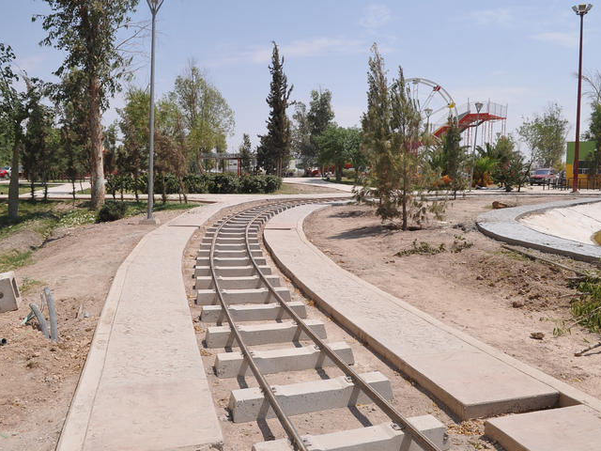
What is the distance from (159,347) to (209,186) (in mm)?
33516

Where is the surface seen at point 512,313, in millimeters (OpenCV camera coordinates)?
(3814, 1582, 9360)

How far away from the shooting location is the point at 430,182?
58.2 ft

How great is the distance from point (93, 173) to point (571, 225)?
2369 cm

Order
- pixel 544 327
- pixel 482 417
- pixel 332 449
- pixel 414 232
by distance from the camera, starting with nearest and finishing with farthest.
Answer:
pixel 332 449 → pixel 482 417 → pixel 544 327 → pixel 414 232

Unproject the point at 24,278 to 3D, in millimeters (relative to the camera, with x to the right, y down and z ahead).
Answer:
(-6427, 1237, 11880)

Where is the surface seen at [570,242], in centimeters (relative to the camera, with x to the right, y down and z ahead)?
(648, 42, 1249)

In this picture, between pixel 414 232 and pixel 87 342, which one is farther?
pixel 414 232

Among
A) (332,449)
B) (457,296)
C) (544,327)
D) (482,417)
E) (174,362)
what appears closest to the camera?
(332,449)

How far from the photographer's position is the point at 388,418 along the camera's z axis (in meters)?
5.42

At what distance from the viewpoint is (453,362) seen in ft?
21.5

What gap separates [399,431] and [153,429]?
229cm

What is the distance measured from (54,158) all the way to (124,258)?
75.4ft

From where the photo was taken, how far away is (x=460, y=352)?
6873 millimetres

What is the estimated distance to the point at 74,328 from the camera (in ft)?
26.4

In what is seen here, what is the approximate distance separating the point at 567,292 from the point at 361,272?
4.53m

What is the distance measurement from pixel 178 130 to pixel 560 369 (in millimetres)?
23575

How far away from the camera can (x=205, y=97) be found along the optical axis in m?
63.2

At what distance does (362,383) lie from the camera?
5.66 m

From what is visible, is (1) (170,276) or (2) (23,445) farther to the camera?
(1) (170,276)

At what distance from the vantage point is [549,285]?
33.4ft

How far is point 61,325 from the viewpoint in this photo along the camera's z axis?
8236 mm
